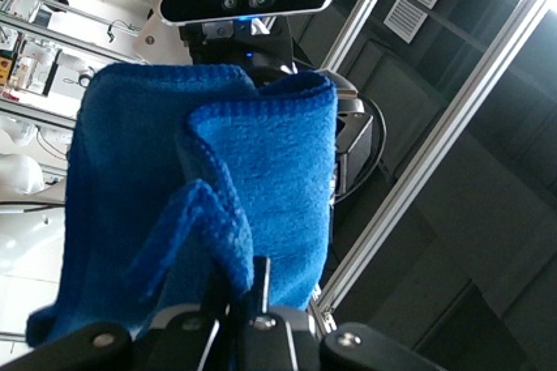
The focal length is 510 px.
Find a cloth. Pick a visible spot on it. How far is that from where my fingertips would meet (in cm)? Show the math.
Where the fingertips would meet: at (239, 304), depth ≈ 16.4 cm
Cloth: at (202, 169), depth ≈ 14.5 cm
Forward = object depth - fingertip depth = 14.5 - 16.4 = -1.9 cm
Right of the fingertips ≈ -0.9 cm
Down from the fingertips ≈ -4.6 cm
Total distance = sqrt(forward^2 + right^2 + down^2) = sqrt((-1.9)^2 + (-0.9)^2 + (-4.6)^2) = 5.1 cm
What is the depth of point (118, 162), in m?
0.163
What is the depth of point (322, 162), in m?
0.175
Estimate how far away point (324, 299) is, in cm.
127.1
